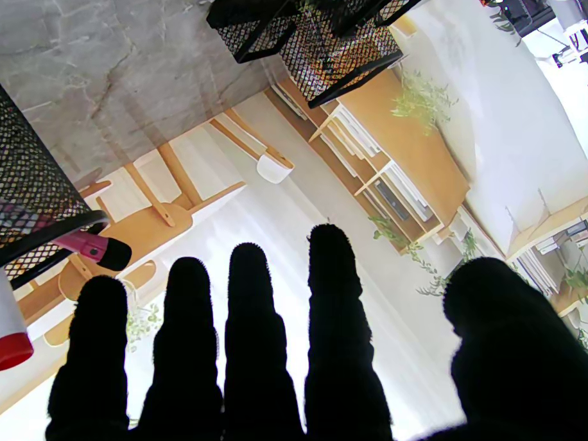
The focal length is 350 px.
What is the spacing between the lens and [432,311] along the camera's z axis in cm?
53.3

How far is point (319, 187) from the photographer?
0.535m

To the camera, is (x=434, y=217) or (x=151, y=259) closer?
(x=151, y=259)

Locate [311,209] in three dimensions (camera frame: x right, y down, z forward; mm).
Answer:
(25, -16, 519)

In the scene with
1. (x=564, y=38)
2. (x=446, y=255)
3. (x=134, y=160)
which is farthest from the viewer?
(x=564, y=38)

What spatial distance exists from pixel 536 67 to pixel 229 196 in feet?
2.684

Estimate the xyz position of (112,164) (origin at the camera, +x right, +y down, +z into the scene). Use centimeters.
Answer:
(-22.5, -7.0, 41.7)

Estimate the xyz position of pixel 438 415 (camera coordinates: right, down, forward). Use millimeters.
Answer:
(194, 264, 487)

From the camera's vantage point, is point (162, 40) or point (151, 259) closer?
point (162, 40)

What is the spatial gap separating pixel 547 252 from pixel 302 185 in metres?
0.595

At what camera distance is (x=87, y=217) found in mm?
144

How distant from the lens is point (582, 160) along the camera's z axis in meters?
0.858

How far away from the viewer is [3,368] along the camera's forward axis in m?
0.111

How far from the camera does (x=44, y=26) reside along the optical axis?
163 millimetres

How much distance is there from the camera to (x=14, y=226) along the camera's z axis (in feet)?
0.418

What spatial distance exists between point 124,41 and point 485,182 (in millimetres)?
694

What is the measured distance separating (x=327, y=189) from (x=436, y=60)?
0.408m

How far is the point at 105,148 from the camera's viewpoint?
0.357 m

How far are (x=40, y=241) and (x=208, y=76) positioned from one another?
28.8 centimetres

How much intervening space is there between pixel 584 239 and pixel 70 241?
1032 millimetres

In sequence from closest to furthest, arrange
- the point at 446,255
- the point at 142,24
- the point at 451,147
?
1. the point at 142,24
2. the point at 446,255
3. the point at 451,147

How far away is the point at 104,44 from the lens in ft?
0.676

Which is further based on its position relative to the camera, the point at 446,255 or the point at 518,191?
the point at 518,191
